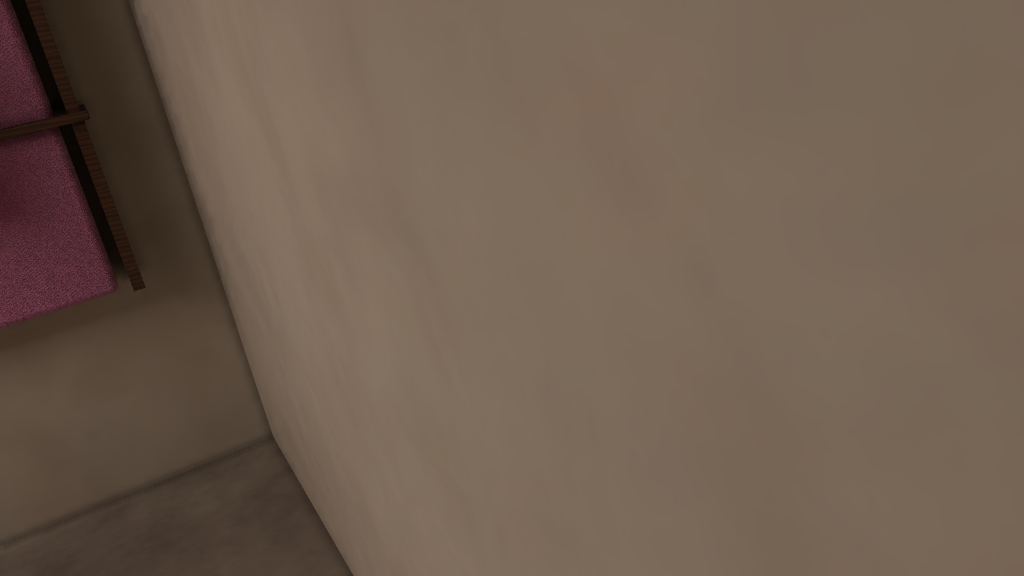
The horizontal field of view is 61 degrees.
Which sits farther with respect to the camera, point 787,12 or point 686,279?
point 686,279

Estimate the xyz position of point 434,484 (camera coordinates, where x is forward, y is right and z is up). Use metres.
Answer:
(1.369, -0.121, -0.307)

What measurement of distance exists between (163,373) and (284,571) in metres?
1.021

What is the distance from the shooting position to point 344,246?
4.508ft

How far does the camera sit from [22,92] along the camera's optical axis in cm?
277.8

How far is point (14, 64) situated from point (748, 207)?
114.22 inches

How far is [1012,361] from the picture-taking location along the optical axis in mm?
366

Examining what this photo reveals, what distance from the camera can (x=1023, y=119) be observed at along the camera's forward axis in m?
0.327

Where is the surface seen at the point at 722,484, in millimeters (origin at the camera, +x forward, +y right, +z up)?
(604, 145, -135)

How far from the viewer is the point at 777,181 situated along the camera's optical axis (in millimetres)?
455

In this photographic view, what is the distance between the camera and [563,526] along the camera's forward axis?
0.914 metres

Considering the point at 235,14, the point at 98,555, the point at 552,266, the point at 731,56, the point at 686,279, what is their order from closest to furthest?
1. the point at 731,56
2. the point at 686,279
3. the point at 552,266
4. the point at 235,14
5. the point at 98,555

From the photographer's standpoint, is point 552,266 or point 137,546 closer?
point 552,266

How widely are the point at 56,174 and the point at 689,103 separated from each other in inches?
113.48

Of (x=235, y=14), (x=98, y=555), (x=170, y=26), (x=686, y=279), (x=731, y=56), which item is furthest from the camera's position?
(x=98, y=555)

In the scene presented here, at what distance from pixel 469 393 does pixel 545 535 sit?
0.189 m

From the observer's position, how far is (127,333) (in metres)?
3.310

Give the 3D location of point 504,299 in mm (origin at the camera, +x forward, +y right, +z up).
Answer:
(849, -7, -11)

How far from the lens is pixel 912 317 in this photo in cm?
40.6

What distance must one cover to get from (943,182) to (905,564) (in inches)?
8.55

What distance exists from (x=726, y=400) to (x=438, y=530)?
3.221 ft

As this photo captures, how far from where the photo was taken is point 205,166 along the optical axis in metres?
2.647

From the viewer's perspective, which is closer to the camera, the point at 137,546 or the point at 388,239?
the point at 388,239
